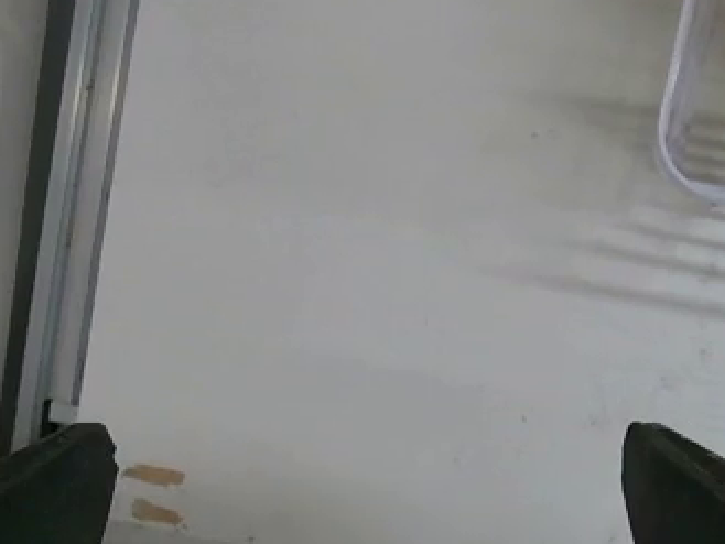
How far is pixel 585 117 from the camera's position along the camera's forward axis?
0.373 m

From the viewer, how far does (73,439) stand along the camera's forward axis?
137mm

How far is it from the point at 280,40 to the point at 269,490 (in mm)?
207

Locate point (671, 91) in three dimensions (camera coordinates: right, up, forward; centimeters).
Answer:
(12.8, 7.4, 35.9)

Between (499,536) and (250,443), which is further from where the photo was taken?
(250,443)

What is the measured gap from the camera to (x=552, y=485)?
0.367 m

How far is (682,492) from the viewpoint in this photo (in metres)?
0.115

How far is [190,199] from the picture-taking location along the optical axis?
16.28 inches

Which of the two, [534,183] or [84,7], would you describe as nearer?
[534,183]

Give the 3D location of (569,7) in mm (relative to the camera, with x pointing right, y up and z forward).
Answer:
(89, 113, 377)

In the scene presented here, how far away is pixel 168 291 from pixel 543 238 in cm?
17.6

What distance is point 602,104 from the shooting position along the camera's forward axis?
0.371 m

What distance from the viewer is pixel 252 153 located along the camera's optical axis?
1.337 ft

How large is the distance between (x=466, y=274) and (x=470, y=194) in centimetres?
3.5

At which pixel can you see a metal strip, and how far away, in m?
[80,139], 0.437 m

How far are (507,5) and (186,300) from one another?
0.197 metres

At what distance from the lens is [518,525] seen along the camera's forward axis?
36.9cm

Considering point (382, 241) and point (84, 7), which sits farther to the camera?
point (84, 7)
